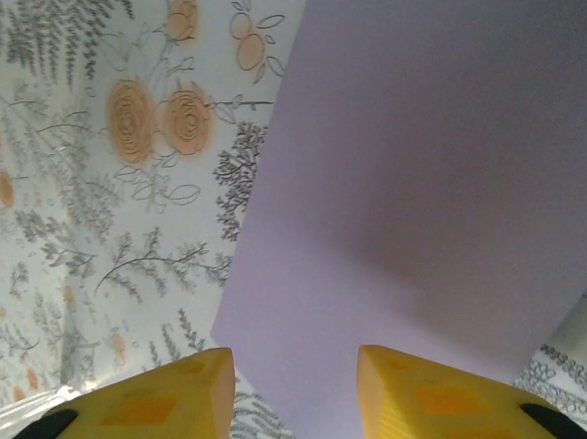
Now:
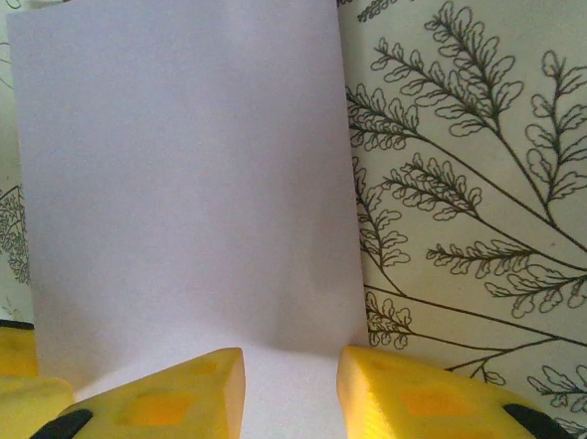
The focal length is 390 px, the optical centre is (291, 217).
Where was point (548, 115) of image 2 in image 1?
out of view
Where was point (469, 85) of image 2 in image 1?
out of view
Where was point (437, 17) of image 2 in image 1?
out of view
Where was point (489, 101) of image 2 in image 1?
out of view
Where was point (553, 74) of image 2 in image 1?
out of view
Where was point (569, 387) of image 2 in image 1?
out of view
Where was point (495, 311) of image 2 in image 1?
out of view
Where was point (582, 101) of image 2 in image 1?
out of view
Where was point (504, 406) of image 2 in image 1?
on the gripper
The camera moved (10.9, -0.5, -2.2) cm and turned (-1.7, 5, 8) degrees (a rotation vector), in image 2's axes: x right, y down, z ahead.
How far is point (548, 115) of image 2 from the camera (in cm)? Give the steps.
Match in image 1: out of view, so can't triangulate
Depth by eye ≈ 6.0 cm
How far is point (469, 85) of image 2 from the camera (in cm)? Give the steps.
Match in image 1: out of view, so can't triangulate
Depth by eye ≈ 6.4 cm
